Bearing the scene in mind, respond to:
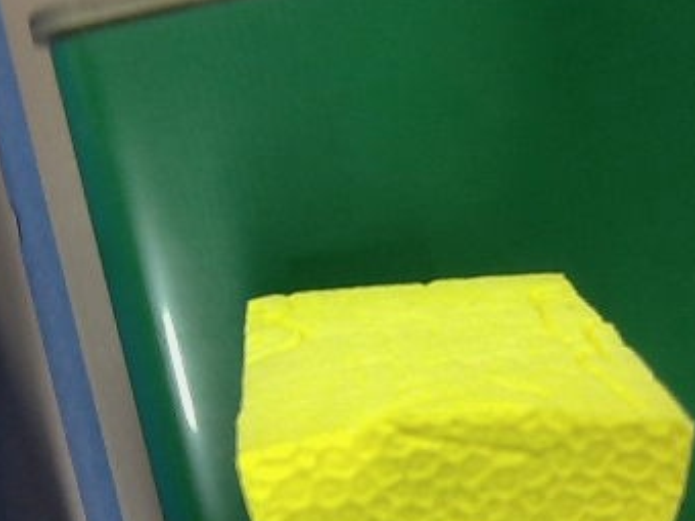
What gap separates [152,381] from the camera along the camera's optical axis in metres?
0.20

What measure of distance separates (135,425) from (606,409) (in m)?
0.17

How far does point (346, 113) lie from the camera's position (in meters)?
0.19

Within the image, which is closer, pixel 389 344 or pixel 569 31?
pixel 389 344

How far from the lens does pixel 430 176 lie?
19.4 centimetres

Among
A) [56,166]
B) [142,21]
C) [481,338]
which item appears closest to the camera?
[481,338]

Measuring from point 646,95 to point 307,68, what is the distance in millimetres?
70

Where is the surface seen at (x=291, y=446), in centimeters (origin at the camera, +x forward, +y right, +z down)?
(12.5, -0.7, 2.4)

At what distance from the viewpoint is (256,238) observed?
195 mm

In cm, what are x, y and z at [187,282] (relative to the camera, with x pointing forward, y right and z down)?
(19.6, -3.3, 0.5)

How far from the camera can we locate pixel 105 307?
0.27 m

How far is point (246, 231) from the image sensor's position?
0.640ft

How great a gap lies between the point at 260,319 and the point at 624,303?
0.08 m

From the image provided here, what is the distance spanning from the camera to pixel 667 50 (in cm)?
19.2

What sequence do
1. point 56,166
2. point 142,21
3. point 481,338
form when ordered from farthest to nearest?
point 56,166, point 142,21, point 481,338

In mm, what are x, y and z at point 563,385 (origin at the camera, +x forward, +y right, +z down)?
(133, 30, 18)

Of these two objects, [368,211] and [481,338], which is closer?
[481,338]

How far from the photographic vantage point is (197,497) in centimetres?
20.2

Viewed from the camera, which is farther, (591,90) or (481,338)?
(591,90)

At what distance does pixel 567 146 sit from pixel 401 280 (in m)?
0.04

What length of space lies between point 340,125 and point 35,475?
14.6 centimetres

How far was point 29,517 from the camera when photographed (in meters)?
0.27
